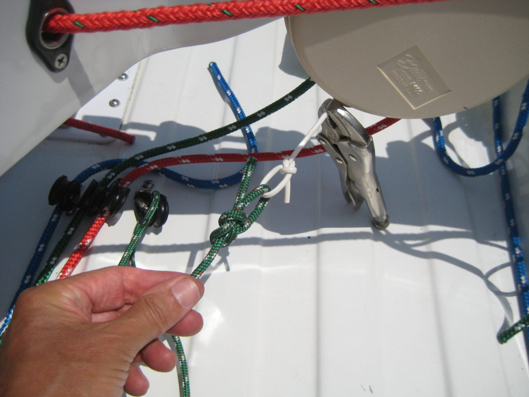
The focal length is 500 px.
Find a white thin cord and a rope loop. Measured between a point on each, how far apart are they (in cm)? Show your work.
White thin cord: pixel (290, 164), depth ≈ 35.7 cm
Rope loop: pixel (237, 213), depth ≈ 35.7 cm
Gap in the image plane ≈ 5.1 cm
Depth gap = 35.7 - 35.7 = 0.0 cm
Distance = sqrt(gap in the image plane^2 + depth gap^2) = sqrt(5.1^2 + 0.0^2) = 5.1 cm
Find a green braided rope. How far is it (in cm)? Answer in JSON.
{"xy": [167, 150], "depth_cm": 44.1}
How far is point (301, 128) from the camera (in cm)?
49.3
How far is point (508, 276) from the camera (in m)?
0.411
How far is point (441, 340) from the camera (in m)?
0.385
